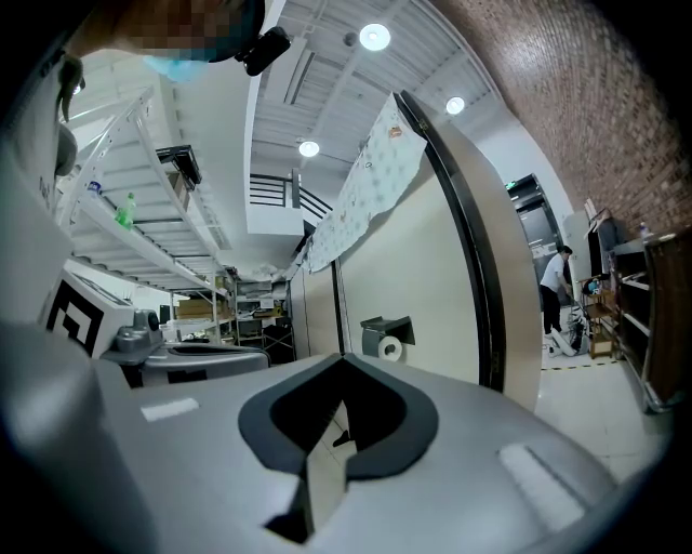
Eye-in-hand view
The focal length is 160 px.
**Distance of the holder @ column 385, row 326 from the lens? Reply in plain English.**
The camera sees the holder @ column 385, row 326 at a depth of 46.3 cm.

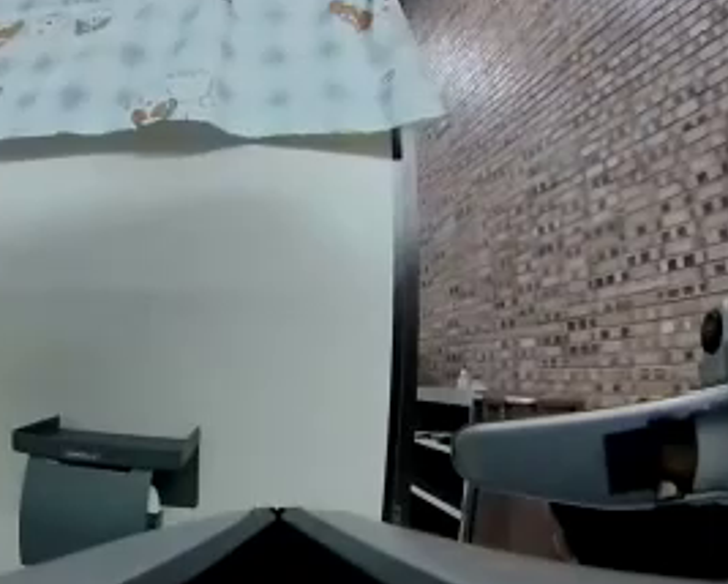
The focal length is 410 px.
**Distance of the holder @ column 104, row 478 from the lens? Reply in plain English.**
The camera sees the holder @ column 104, row 478 at a depth of 29.6 cm.

